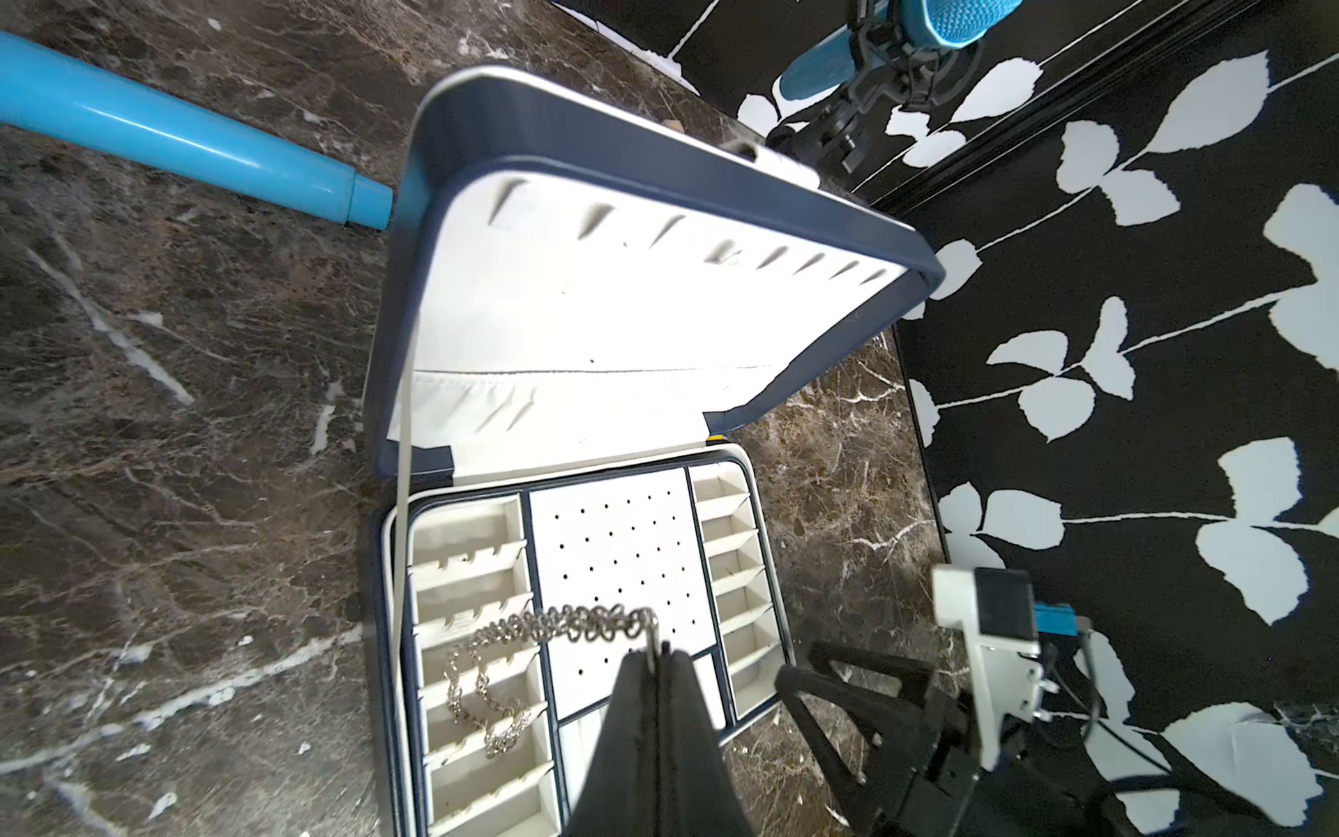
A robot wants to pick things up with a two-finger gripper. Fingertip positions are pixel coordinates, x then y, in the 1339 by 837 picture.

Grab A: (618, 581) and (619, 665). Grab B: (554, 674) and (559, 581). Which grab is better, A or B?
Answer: B

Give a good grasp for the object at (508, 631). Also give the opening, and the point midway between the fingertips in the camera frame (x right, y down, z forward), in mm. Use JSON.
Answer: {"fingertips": [[549, 673], [555, 581]], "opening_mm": 38, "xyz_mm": [-50, 98, 223]}

